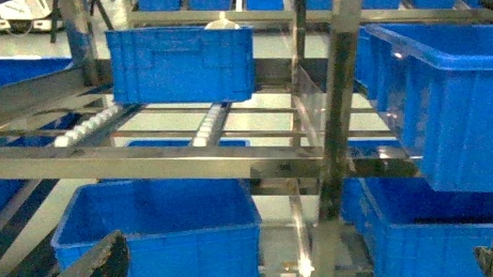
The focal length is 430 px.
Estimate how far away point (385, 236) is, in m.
0.944
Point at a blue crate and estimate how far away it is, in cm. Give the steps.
Position in the image: (162, 64)
Edge pixels: (113, 66), (253, 63)
Apparent size = √((253 - 113)² + (66 - 63)²) = 140 px
Physical size ≈ 31.1 cm
Distance from the camera = focal length · physical size / apparent size = 430 · 31.1 / 140 = 95.5 cm
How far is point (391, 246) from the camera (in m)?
0.947
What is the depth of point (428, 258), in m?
0.967
